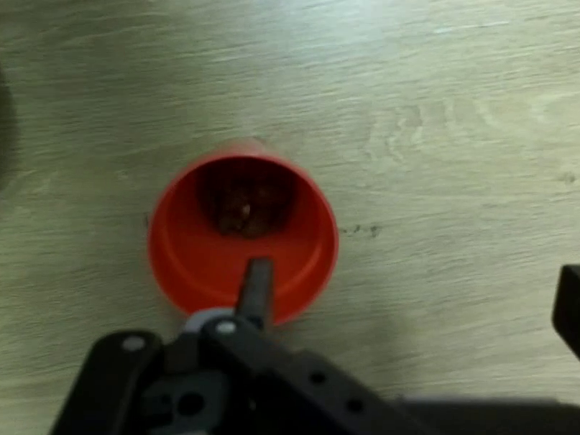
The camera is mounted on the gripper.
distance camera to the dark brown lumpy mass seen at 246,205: 308 mm.
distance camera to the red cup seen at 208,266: 295 mm.
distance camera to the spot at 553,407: 93 mm.
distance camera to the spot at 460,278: 338 mm.
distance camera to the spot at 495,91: 306 mm.
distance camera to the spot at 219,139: 303 mm.
